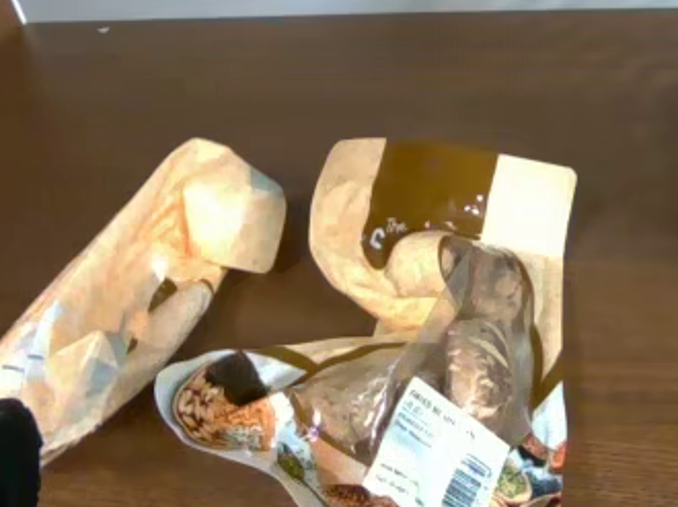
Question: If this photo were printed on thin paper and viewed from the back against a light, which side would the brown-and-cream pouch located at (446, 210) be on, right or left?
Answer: left

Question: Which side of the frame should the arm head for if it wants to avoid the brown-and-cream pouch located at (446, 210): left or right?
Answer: left

